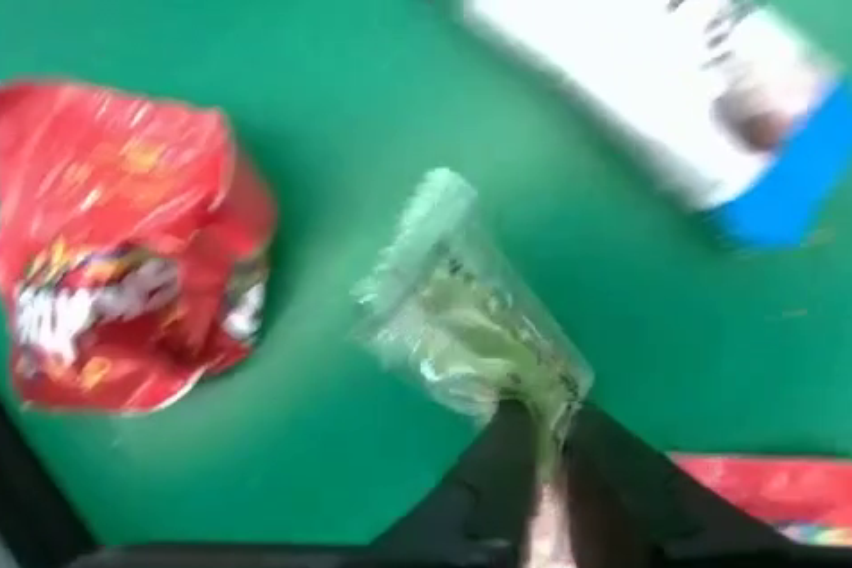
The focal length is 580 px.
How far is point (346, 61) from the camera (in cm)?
11.2
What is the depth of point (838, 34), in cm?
10.2
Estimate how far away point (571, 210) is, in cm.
11.1
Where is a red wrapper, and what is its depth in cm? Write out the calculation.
Position in the image: (138, 217)
Edge pixels: (130, 95), (130, 411)
Apparent size = 411 - 95 = 316 px
Actual size ~ 6.0 cm
Depth = focal length * actual size / apparent size = 580 * 6.0 / 316 = 11.0 cm
